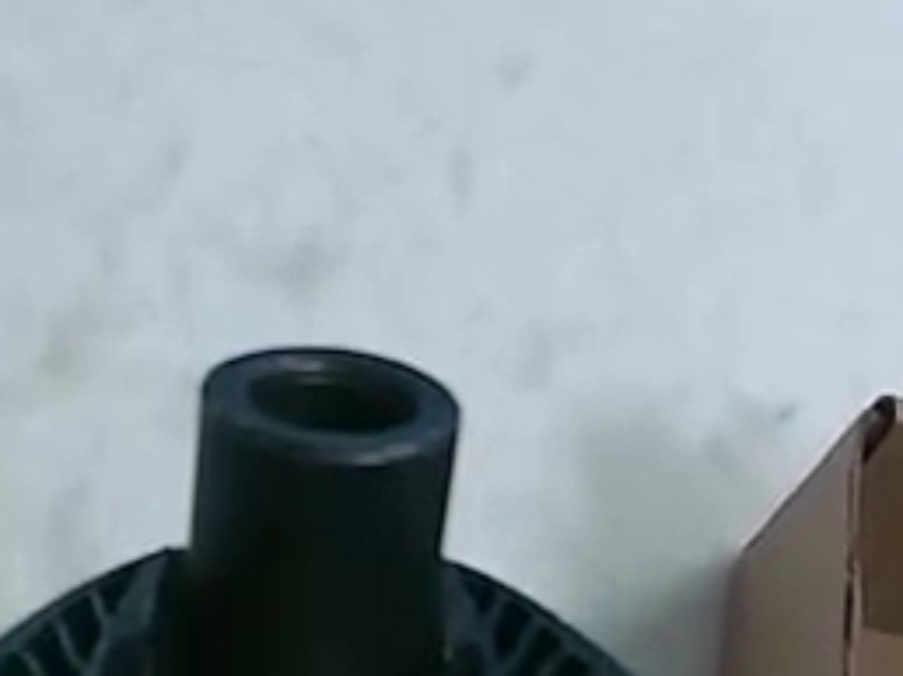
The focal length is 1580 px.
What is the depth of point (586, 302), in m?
0.280
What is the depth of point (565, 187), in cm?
29.4
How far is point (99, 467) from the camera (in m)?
0.242
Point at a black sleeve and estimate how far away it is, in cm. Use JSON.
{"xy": [313, 558], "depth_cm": 12.0}
